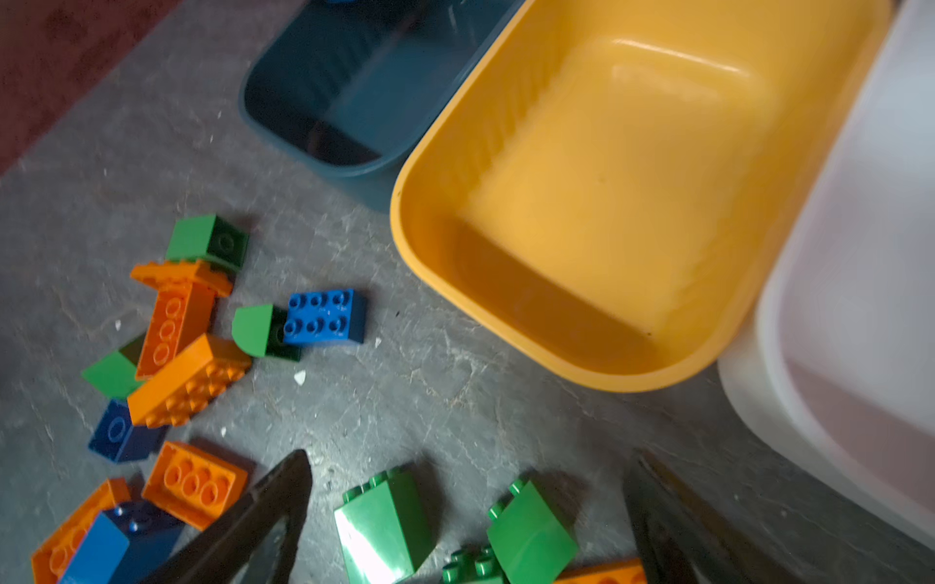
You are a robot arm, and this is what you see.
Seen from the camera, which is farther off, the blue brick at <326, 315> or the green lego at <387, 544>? blue brick
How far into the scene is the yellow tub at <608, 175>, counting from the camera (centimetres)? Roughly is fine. 22
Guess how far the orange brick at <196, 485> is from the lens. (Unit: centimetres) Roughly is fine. 21
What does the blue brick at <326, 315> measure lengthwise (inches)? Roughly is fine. 2
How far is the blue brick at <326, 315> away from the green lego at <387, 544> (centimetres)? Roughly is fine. 13
